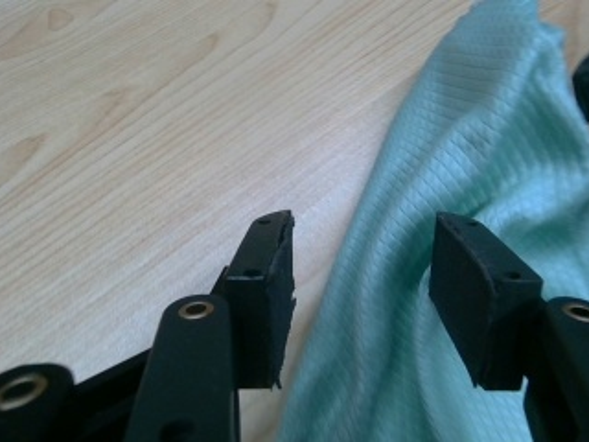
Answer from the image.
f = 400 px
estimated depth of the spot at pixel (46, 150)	159 mm
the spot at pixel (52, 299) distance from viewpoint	132 mm
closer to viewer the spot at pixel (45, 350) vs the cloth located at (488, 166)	the cloth located at (488, 166)
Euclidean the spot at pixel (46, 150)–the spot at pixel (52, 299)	61 mm
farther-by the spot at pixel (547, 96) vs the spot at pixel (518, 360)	26 mm
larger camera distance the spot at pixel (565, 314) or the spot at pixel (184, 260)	the spot at pixel (184, 260)
